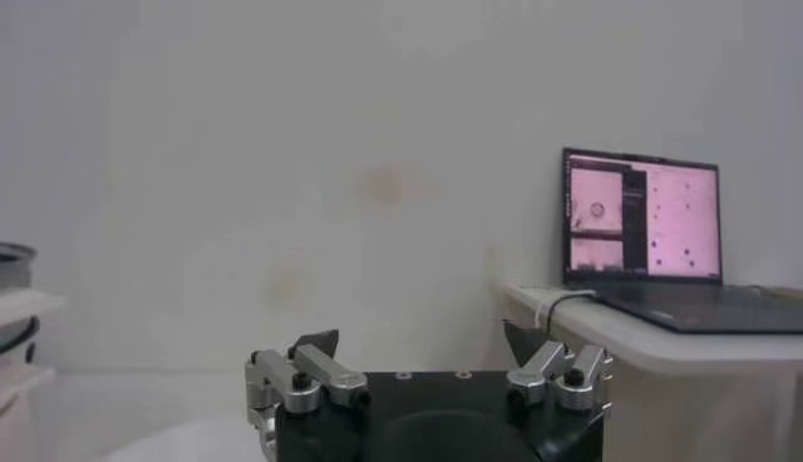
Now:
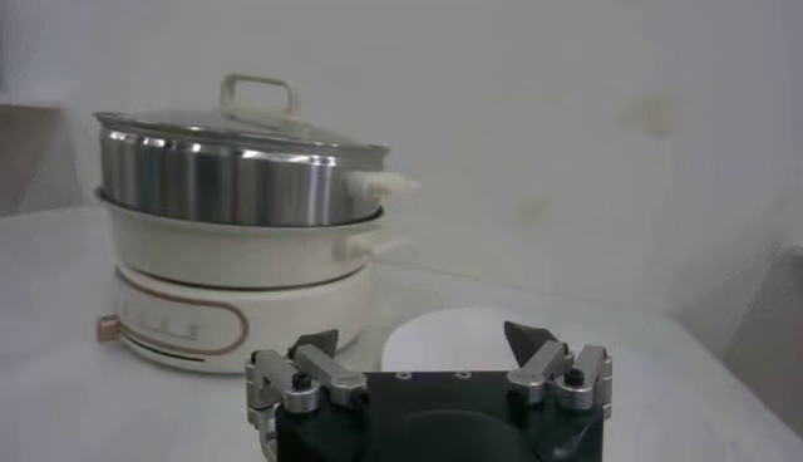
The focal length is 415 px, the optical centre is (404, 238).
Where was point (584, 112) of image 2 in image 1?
[316, 184]
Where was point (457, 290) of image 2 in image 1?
[197, 392]
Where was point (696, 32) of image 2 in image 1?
[403, 111]
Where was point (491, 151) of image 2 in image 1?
[226, 229]
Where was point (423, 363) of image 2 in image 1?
out of view
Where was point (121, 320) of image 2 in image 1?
out of view
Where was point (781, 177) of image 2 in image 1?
[487, 231]
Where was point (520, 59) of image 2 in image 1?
[244, 134]
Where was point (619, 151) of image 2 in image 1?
[355, 219]
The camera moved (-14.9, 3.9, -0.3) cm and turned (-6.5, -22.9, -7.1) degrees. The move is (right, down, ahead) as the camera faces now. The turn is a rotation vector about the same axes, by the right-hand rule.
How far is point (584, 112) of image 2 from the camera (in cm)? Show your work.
Same point in image 1: (316, 184)
Lens distortion: small
Corrected for the turn = (316, 184) rotated by (6.5, 22.9, 7.1) degrees = (494, 134)
Parallax in x = 494 − 584 = -90 px
Pixels from centre = 494 − 404 = 90 px
Depth = (focal length × move right − pixels from centre × move ahead) / parallax = (415 × (-14.9) − 90 × (-0.3)) / (-90) = (-6183.5 − (-27)) / (-90) = -6156.5 / (-90) = 68.4 cm
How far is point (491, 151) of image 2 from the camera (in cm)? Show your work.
Same point in image 1: (226, 229)
Lens distortion: small
Corrected for the turn = (226, 229) rotated by (6.5, 22.9, 7.1) degrees = (406, 173)
Parallax in x = 406 − 491 = -85 px
Pixels from centre = 406 − 404 = 2 px
Depth = (focal length × move right − pixels from centre × move ahead) / parallax = (415 × (-14.9) − 2 × (-0.3)) / (-85) = (-6183.5 − (-0.6)) / (-85) = -6182.9 / (-85) = 72.7 cm
